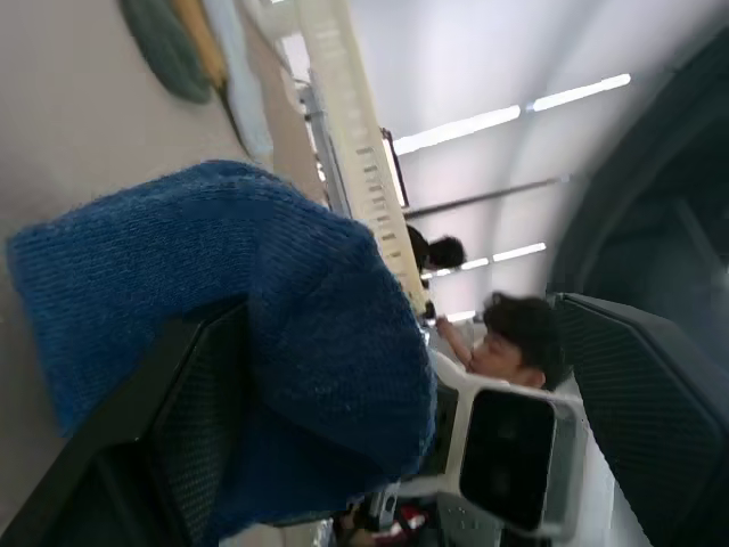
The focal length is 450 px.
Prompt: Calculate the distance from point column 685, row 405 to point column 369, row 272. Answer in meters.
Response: 0.052m.

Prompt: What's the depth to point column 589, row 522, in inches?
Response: 5.3in.

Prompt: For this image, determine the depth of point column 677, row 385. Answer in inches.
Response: 2.5in.

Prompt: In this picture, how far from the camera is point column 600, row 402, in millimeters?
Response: 84mm.

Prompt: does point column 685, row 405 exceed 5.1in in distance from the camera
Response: No.

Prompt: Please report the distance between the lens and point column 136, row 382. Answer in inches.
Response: 2.5in.

